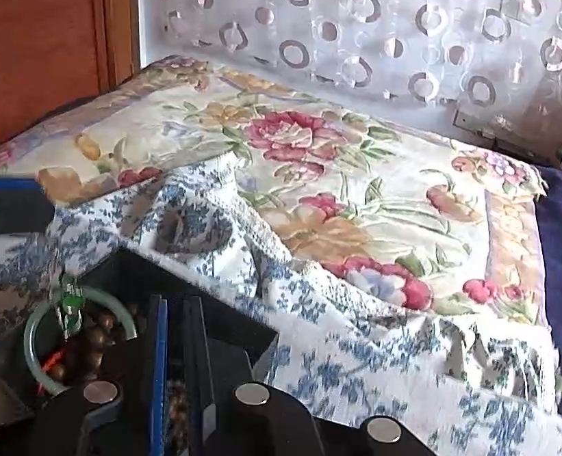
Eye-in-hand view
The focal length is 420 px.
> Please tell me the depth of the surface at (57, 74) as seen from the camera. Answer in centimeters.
about 104.1cm
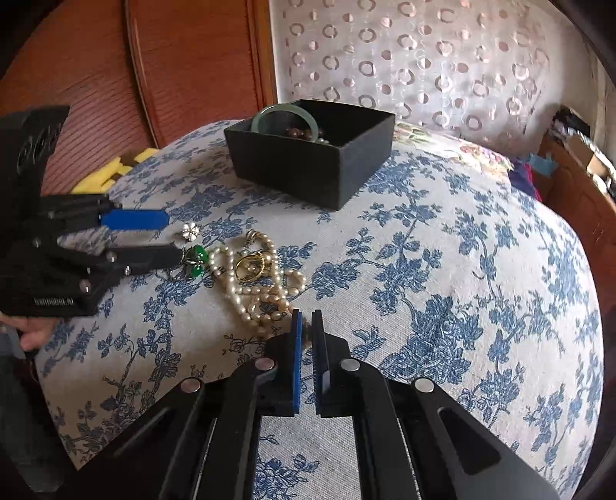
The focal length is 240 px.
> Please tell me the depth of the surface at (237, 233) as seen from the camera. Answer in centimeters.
about 17.8cm
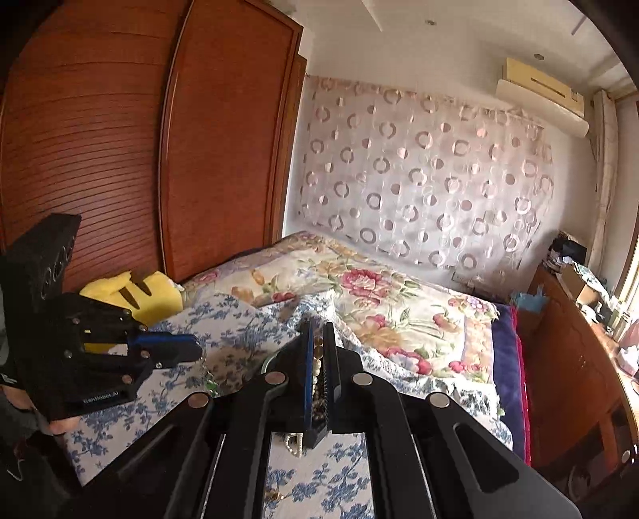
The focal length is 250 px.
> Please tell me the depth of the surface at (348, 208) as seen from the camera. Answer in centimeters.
about 216.7cm
